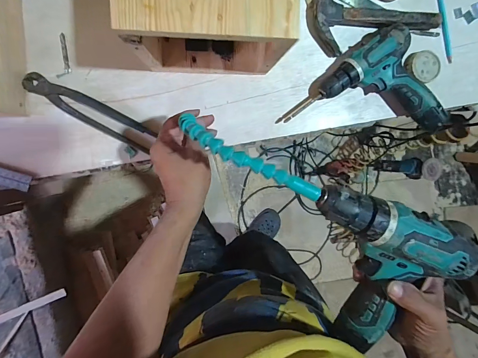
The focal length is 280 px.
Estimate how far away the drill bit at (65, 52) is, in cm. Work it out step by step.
Edges: (63, 32), (61, 76)
Actual size: about 6.9 cm
Size in the image = sqrt((63 - 61)^2 + (76 - 32)^2) = 44 px
Depth = focal length * actual size / size in the image = 280 * 6.9 / 44 = 43.9 cm
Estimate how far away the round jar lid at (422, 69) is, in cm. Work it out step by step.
Edges: (409, 55), (437, 76)
Actual size: about 6.7 cm
Size in the image = sqrt((437 - 409)^2 + (76 - 55)^2) = 35 px
Depth = focal length * actual size / size in the image = 280 * 6.7 / 35 = 53.6 cm
